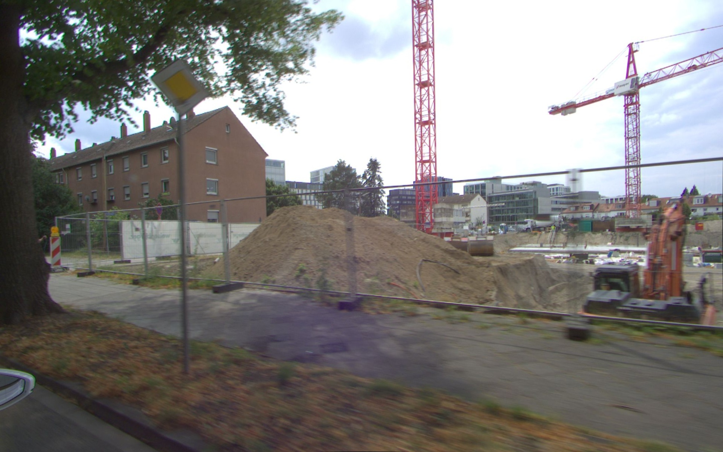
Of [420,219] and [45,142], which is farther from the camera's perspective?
[420,219]

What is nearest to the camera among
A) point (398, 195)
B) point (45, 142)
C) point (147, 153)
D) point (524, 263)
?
point (398, 195)

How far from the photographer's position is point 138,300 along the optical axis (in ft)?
25.4

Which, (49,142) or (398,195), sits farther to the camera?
(49,142)

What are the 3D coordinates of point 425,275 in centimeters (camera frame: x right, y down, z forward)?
(273, 177, 1598)

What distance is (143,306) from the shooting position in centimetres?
700

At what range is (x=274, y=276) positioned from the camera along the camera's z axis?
12.8 m

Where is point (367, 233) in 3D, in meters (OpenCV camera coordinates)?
(0.26, 0.03, 16.89)

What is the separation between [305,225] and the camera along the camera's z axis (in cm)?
1529

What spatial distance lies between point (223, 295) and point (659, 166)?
297 inches

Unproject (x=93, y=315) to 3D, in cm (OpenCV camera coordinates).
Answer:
(-437, 129, 603)

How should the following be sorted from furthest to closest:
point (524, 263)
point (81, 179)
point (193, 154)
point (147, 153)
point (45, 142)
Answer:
point (81, 179)
point (147, 153)
point (193, 154)
point (524, 263)
point (45, 142)

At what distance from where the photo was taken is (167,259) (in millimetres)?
19229

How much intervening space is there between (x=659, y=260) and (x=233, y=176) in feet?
109

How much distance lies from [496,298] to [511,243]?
65.9 meters

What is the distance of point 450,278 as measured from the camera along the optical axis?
54.0ft

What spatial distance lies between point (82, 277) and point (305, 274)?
679cm

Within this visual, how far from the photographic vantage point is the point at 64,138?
7.16 meters

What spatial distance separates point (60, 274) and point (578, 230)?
15.4 metres

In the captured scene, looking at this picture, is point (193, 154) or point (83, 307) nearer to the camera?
point (83, 307)

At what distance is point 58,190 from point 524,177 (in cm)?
3525

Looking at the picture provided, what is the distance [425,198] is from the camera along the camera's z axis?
45.4 m

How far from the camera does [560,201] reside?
4623 millimetres
